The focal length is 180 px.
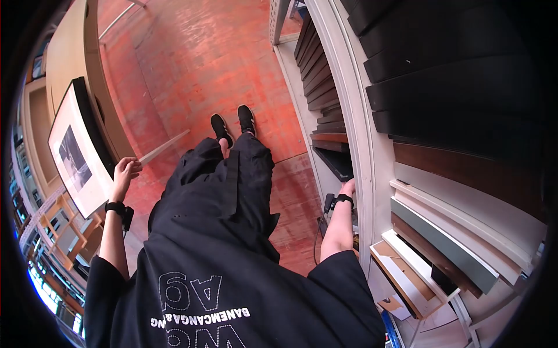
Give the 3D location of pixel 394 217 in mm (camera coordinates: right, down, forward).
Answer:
(239, 102, 314)

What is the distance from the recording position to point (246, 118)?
1.115m

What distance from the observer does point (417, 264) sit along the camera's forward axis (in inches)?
8.57

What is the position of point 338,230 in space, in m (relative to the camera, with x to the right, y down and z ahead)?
(0.148, 0.160, 0.437)

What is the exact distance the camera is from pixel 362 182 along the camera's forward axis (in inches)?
11.65

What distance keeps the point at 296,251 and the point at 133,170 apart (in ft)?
5.278

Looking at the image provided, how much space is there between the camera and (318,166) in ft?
3.901

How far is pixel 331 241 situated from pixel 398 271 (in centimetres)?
19.1

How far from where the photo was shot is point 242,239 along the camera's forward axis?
308 millimetres

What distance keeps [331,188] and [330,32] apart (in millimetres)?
1166

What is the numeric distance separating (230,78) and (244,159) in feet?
2.544

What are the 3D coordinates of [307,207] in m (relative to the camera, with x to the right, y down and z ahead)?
(0.230, 0.338, 1.564)

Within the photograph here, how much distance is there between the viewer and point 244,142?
2.220ft

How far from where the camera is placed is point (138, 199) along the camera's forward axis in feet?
4.201

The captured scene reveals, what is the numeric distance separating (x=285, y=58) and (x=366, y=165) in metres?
0.871

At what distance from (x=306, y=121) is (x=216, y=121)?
596mm

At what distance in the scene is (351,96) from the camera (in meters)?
0.226

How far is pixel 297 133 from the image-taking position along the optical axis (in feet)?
4.117
